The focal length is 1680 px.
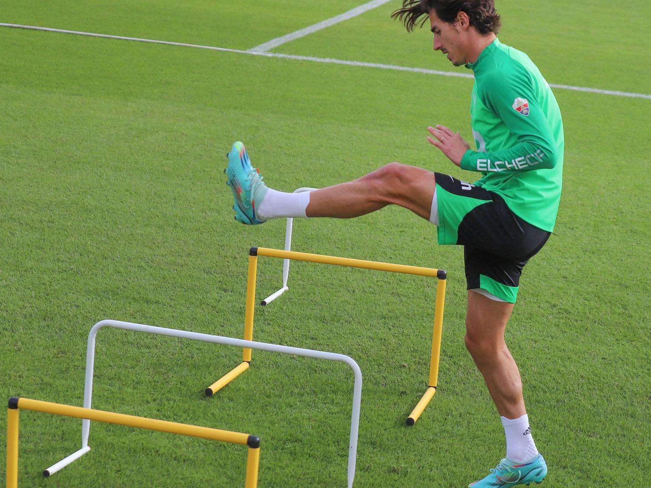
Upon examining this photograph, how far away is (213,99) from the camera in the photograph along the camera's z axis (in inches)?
770

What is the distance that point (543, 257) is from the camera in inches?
492

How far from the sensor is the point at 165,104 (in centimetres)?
1892

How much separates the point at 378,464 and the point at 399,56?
18.9 meters

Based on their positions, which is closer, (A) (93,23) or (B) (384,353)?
(B) (384,353)

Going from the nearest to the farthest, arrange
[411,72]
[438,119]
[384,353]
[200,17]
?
1. [384,353]
2. [438,119]
3. [411,72]
4. [200,17]

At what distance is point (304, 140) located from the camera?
17.1 m

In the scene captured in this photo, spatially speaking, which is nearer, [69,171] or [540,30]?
[69,171]

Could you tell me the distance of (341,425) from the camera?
8.07 metres

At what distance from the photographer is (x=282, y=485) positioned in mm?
7120

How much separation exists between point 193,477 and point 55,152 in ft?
28.2

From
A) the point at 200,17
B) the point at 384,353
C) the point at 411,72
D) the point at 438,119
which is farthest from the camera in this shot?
the point at 200,17

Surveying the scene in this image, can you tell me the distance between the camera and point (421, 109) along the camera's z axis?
20.2 m

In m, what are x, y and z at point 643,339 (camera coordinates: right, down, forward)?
(1.91, 0.57, 10.14)

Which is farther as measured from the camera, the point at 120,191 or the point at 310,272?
the point at 120,191

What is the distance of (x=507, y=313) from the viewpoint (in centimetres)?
687

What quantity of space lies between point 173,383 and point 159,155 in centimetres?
725

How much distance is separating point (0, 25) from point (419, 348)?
16741 millimetres

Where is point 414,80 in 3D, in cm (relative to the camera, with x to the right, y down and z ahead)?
(121, -223, 2299)

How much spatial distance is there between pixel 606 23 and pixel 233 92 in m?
15.5

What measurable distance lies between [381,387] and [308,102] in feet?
37.6

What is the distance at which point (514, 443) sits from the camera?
7.04 meters

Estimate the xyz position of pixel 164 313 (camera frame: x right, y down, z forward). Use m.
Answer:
(-0.95, 0.41, 9.90)
